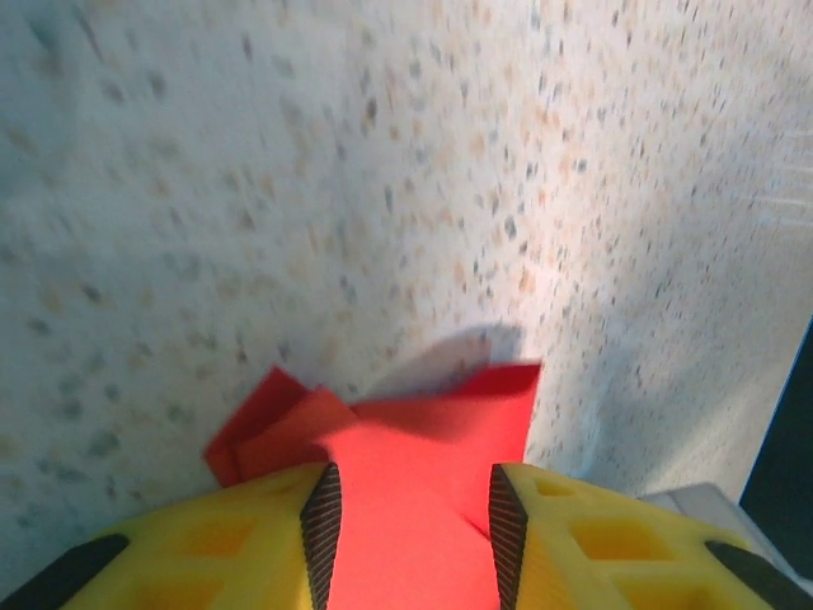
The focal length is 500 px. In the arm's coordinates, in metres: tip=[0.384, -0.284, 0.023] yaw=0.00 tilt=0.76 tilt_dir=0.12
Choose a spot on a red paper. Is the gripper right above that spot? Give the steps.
Red paper: pixel (413, 458)
Where the gripper would land: (384, 464)
Offset right in the image ≈ 0.007 m
Offset up in the image ≈ -0.002 m
Image right, in the arm's axes = (cos(yaw), sin(yaw)) = (cos(0.00), sin(0.00)) = (1.000, 0.000)
Image up, in the arm's axes = (-sin(yaw), cos(yaw)) = (0.000, 1.000)
Move = offset right · image right + offset up · image up = 0.007 · (1.000, 0.000) + (-0.002) · (0.000, 1.000) = (0.007, -0.002) m
Goal = tip + move = (0.384, -0.284) + (0.007, -0.002) = (0.391, -0.286) m
Distance to move = √(0.007² + (-0.002)²) = 0.007 m
Lined up (within 0.02 m)? 0.007 < 0.02, so yes
